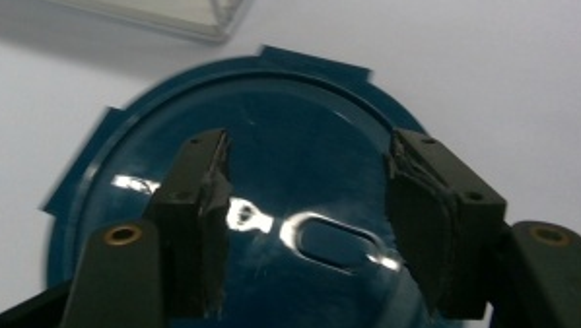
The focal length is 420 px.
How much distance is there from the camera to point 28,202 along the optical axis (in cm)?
23.6

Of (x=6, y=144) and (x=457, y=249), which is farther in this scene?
(x=6, y=144)

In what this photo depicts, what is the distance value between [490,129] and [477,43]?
0.206ft

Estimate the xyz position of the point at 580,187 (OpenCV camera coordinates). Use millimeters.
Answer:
(149, 12, 224)

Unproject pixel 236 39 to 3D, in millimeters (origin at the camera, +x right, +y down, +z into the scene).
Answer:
(-37, -84, 278)

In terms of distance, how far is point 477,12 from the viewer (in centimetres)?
27.9

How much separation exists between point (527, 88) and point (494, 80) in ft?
0.06

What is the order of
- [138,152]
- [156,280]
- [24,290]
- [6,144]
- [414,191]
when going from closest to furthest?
[156,280] → [414,191] → [138,152] → [24,290] → [6,144]

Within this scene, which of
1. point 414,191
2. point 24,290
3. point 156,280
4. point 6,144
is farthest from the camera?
point 6,144

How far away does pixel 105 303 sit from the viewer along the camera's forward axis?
0.182ft

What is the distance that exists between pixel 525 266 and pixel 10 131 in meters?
0.29

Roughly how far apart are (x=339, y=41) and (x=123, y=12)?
0.499 feet

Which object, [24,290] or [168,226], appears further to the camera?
[24,290]

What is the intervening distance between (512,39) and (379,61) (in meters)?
0.09

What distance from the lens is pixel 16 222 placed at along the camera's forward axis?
0.758ft

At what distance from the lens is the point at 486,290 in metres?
0.08

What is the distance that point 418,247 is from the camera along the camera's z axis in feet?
0.30

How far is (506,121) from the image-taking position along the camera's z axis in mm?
242

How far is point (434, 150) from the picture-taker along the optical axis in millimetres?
96

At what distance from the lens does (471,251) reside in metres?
0.08

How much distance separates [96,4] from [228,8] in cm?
10.0

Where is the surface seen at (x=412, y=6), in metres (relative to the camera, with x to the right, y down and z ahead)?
(0.083, -0.107, 0.283)
